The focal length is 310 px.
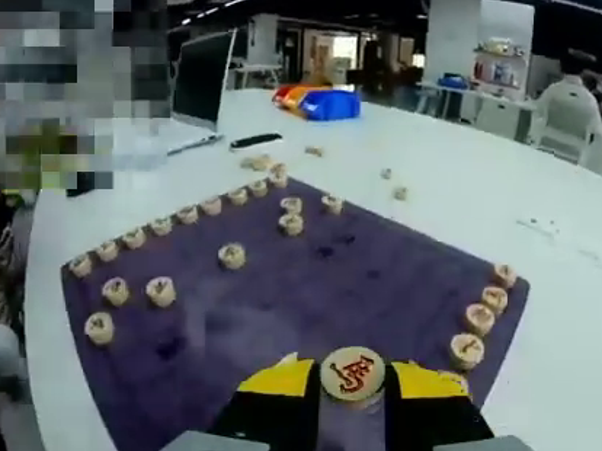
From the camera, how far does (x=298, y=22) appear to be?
4954 millimetres

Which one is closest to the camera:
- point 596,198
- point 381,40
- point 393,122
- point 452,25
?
point 596,198

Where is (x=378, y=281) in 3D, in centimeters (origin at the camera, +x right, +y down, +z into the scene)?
(7.1, 5.2, 27.5)

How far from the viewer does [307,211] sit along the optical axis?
38.9cm

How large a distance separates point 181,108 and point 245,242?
677mm

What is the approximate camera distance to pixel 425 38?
4427 millimetres

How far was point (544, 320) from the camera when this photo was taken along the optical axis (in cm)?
20.7

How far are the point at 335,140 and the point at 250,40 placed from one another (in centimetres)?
559.8

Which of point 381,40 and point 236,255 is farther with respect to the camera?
point 381,40

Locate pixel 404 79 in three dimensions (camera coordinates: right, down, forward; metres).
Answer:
(1.805, -2.672, 4.870)

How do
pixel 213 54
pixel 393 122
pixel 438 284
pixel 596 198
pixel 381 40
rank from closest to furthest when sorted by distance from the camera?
pixel 438 284 < pixel 596 198 < pixel 213 54 < pixel 393 122 < pixel 381 40

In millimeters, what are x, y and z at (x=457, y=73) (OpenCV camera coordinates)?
(2523, -2577, 4175)

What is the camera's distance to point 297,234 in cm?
34.4

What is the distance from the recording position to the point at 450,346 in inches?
7.62

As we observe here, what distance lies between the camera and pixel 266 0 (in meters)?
4.643

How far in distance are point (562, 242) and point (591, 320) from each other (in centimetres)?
15.8

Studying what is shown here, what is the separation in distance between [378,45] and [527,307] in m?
5.965

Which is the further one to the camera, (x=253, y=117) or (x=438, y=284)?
(x=253, y=117)

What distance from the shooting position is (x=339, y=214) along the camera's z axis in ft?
1.256

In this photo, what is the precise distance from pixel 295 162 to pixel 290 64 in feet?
18.425

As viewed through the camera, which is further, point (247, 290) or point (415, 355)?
point (247, 290)

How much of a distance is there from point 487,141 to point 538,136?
188.3cm

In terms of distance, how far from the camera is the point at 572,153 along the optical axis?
168.7cm
